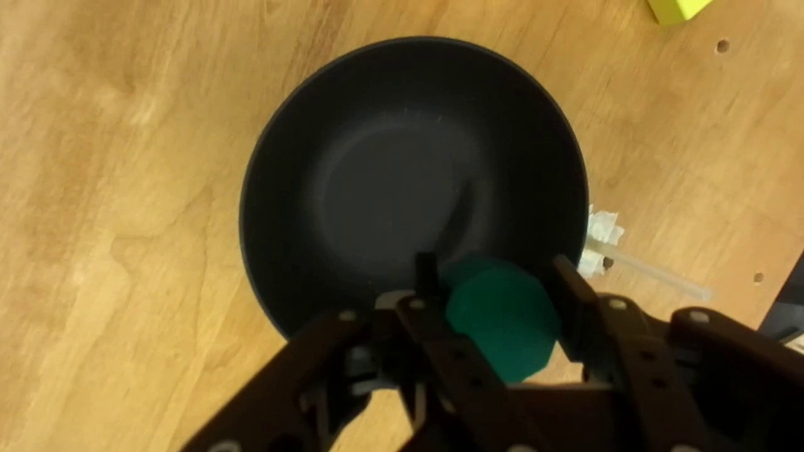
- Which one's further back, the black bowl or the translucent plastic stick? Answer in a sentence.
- The translucent plastic stick is more distant.
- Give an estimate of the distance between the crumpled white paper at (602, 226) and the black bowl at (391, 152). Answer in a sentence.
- It comes to 6 inches.
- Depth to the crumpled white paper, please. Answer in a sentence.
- I'd estimate 12 inches.
